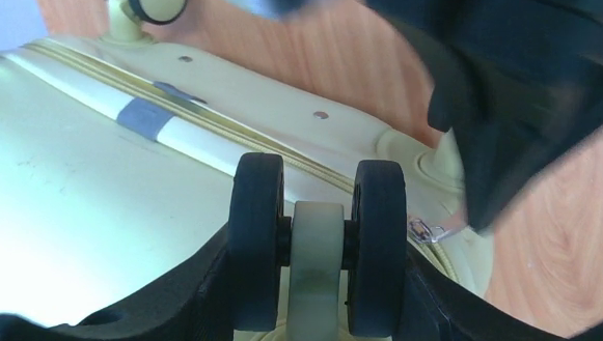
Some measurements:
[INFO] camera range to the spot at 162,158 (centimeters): 23.3
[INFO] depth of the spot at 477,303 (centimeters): 8.4
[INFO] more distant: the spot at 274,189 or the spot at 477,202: spot at 477,202
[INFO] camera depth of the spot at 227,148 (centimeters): 23.6
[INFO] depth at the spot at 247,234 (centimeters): 11.4
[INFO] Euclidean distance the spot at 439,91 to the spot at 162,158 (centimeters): 15.1
